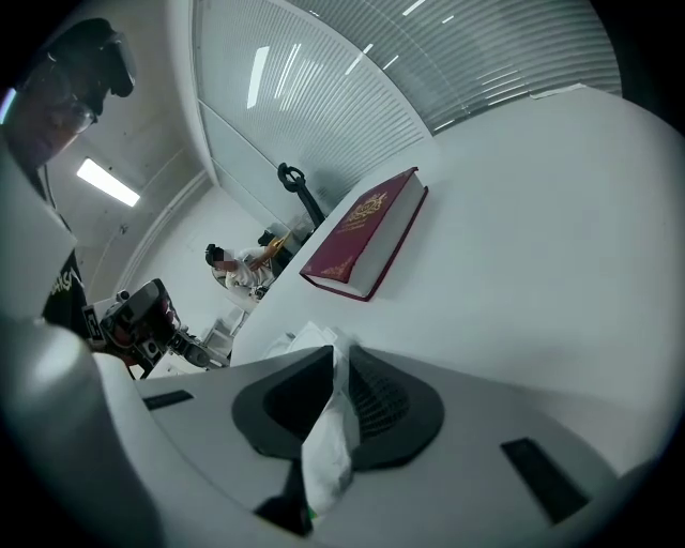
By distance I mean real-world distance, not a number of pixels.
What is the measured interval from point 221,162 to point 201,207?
1.431 m

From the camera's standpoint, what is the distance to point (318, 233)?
610 mm

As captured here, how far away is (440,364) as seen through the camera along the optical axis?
8.5 cm

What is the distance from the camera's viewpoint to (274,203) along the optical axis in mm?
1815

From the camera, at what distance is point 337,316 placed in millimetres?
197

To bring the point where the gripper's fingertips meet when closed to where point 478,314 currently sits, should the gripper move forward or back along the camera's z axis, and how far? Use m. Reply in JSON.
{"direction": "back", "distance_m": 0.020}

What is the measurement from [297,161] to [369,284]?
117.0cm

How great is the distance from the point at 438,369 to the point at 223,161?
2.585m

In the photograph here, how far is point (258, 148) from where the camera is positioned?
3.427ft

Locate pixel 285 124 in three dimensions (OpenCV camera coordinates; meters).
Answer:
(-0.345, -0.853, 0.739)

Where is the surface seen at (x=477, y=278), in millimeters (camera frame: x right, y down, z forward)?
(101, 8, 102)

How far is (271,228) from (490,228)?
3.161m

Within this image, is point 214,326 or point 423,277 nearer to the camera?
point 423,277

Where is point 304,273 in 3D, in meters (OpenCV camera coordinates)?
(-0.062, 0.008, 0.253)

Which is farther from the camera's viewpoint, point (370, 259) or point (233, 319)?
point (233, 319)

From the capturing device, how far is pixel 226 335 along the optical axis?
8.787 ft

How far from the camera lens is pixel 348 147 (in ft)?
2.312

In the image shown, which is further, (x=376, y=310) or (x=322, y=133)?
(x=322, y=133)

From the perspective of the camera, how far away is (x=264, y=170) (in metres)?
1.284

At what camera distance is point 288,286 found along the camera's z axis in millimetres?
444

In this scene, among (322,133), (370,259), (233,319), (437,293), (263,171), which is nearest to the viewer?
(437,293)

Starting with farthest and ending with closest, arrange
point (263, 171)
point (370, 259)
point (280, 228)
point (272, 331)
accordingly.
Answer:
point (280, 228)
point (263, 171)
point (272, 331)
point (370, 259)

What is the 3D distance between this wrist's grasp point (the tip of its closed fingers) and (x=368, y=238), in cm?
10.7

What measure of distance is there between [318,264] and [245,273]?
1391mm

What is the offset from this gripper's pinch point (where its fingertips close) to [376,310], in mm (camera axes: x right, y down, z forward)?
(40, -11, 52)

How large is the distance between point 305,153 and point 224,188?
2.692 metres

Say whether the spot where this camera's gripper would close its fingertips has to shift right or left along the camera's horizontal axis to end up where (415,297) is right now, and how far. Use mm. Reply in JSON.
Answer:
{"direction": "right", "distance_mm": 71}
